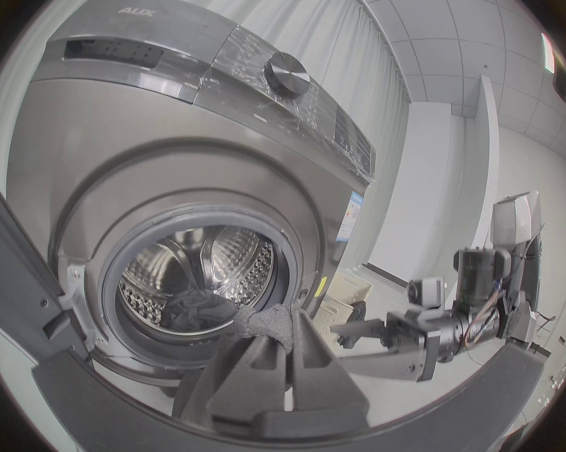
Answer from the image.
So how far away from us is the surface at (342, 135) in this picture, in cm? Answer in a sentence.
From the lens, the surface at (342, 135) is about 23.6 centimeters away.
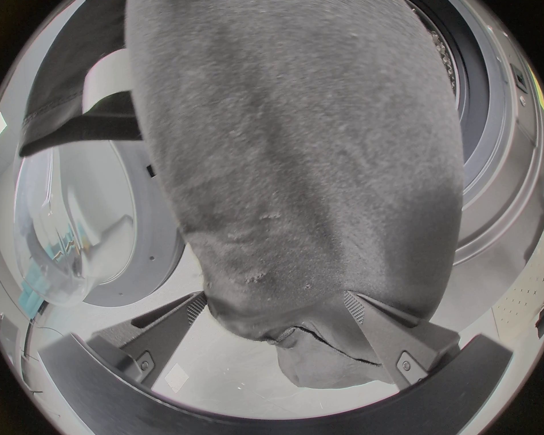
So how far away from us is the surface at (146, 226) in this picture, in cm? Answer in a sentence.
From the lens, the surface at (146, 226) is about 18.4 centimeters away.
